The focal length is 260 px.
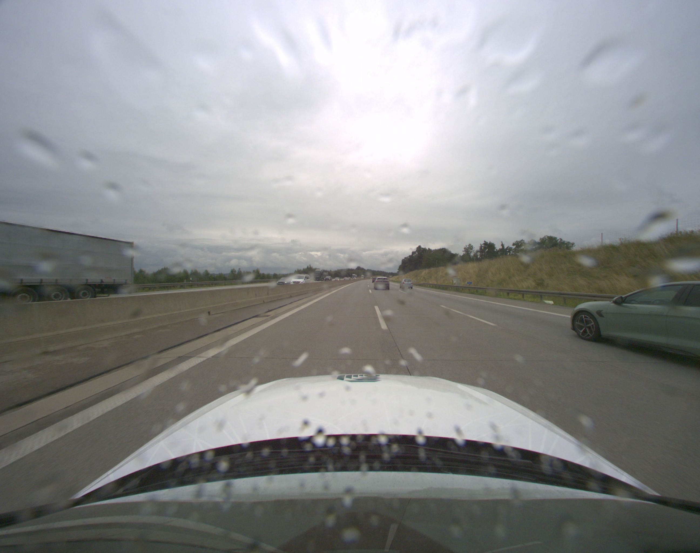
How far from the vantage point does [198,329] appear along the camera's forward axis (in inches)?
300

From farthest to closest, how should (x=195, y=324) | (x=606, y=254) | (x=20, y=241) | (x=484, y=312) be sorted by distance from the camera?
(x=606, y=254)
(x=20, y=241)
(x=484, y=312)
(x=195, y=324)

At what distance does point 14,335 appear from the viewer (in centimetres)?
465

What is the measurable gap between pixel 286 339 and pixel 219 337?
1.75 metres

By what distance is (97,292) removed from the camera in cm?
1559

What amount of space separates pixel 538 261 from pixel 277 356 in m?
30.9

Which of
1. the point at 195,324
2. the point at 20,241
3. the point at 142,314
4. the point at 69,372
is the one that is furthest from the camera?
the point at 20,241

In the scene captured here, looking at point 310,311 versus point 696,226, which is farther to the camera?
point 696,226

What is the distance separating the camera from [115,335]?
6.41 meters

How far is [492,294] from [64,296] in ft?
94.3

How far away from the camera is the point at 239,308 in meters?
12.3

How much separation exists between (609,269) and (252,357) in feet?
77.8

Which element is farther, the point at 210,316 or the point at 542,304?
the point at 542,304

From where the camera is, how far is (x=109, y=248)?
16.4 m

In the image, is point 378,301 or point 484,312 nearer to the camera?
point 484,312

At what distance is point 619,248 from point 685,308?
814 inches

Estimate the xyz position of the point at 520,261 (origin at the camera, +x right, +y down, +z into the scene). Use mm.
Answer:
(19730, -1623, 31311)

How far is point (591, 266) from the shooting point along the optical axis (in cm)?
1998

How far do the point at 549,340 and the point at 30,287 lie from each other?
2104 centimetres

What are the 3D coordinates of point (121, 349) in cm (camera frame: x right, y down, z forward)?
(-490, 154, 549)

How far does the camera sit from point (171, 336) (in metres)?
6.70

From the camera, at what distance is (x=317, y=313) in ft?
35.6

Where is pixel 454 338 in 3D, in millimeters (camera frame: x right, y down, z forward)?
(2448, 1533, 6445)
